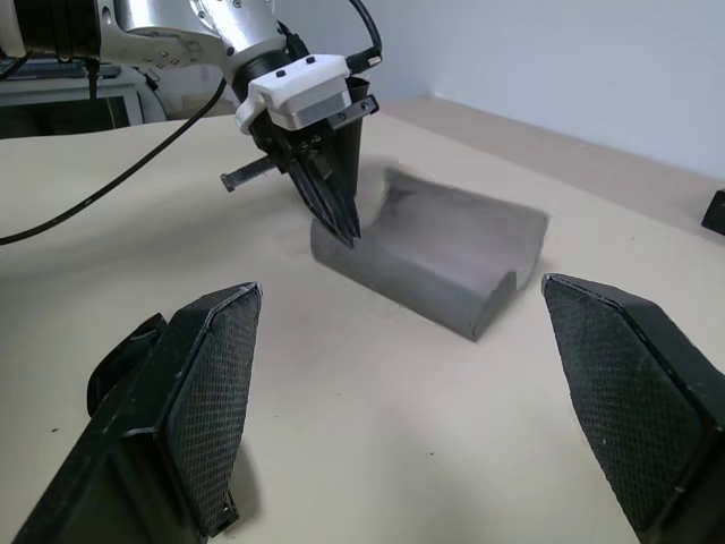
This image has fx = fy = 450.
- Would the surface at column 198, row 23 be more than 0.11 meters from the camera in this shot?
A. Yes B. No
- A
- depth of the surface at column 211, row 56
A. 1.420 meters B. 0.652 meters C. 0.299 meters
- C
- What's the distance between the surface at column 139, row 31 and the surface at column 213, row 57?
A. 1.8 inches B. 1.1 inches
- A
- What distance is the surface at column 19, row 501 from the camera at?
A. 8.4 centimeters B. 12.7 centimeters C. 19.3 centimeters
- C
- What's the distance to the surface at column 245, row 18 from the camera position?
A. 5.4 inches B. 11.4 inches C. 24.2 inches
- B
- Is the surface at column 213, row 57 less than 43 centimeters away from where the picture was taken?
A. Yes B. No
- A
